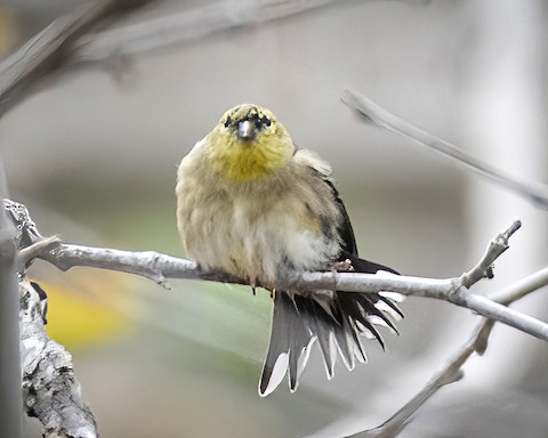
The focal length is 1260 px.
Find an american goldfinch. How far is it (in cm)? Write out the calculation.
Position in the image: (276, 238)
Opposite edges: (217, 124), (349, 368)
Size in the image = √((349 - 217)² + (368 - 124)²) = 277 px
True size ≈ 10.4 cm
Depth = focal length · true size / size in the image = 1260 · 10.4 / 277 = 47.3 cm
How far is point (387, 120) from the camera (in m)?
0.478
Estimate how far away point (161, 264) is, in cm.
46.8
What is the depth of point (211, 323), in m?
0.471
